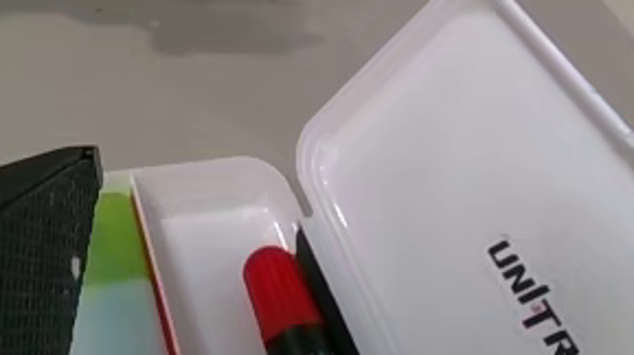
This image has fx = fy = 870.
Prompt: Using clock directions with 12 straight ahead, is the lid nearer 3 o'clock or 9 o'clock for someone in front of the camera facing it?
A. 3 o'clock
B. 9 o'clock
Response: B.

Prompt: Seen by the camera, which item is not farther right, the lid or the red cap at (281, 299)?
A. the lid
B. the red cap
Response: B.

